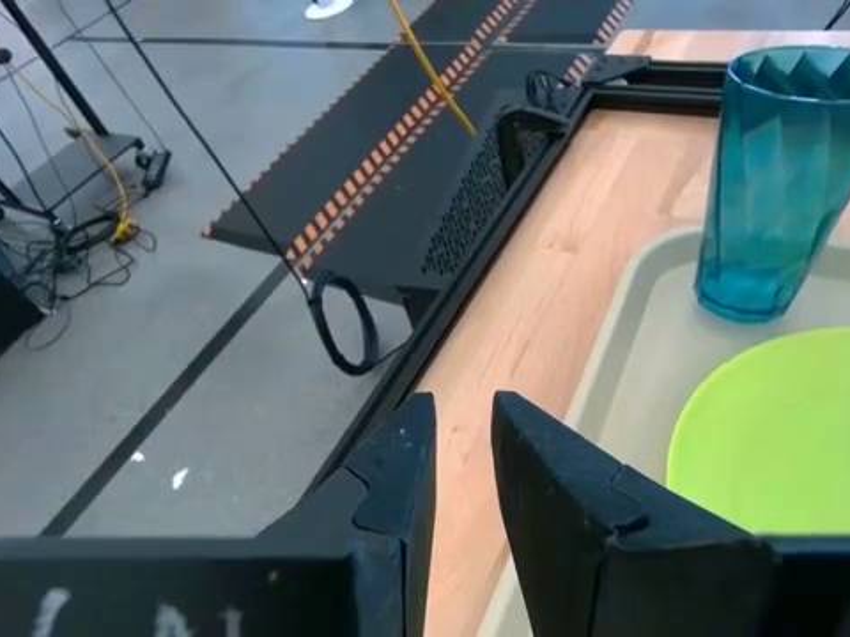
pre-approach end effector alignment for the cup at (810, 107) ... Right: 187 mm and up: 61 mm
gripper advance needed to reach the cup ... 211 mm
